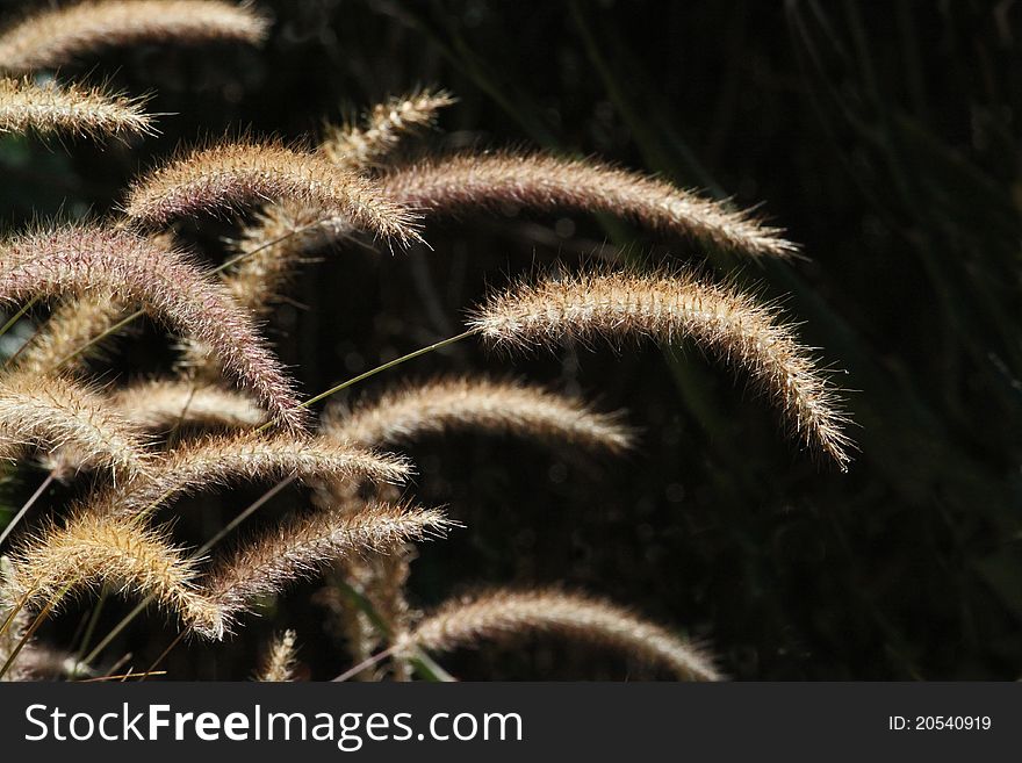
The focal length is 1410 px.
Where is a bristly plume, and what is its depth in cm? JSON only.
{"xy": [575, 194], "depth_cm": 46.5}
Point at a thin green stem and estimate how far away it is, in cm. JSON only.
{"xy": [379, 371], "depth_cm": 41.9}
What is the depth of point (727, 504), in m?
0.672
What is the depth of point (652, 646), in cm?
57.0
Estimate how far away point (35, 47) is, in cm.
52.6
